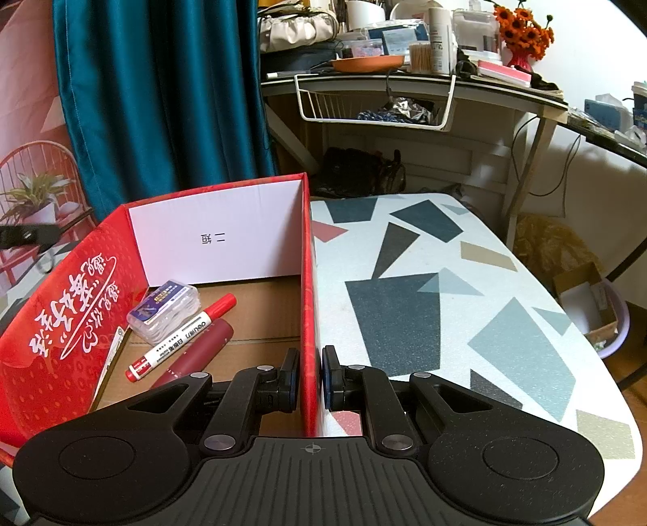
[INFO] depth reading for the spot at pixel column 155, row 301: 313 millimeters
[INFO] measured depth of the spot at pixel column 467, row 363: 253 millimeters
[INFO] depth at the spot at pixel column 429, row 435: 66 millimeters
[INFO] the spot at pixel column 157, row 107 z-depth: 471 millimeters
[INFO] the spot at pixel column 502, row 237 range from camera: 899 millimeters
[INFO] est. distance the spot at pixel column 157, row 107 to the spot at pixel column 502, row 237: 1083 millimeters
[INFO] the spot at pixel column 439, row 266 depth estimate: 380 millimeters
